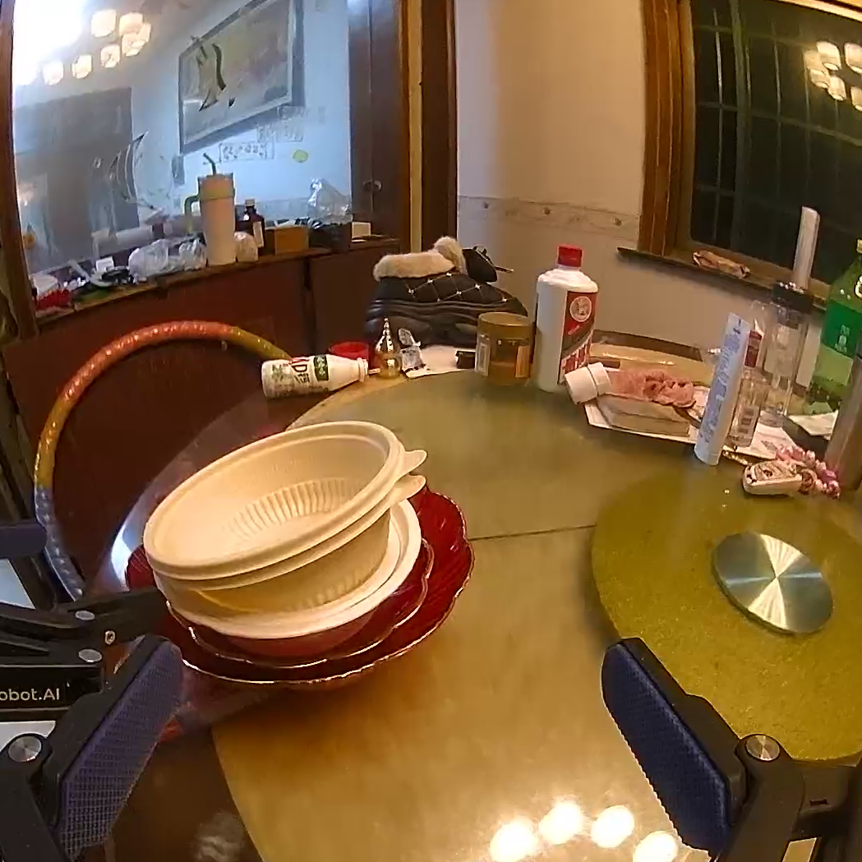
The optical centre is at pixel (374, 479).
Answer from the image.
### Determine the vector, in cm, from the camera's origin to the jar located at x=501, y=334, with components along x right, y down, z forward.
(13.6, -19.6, 58.9)

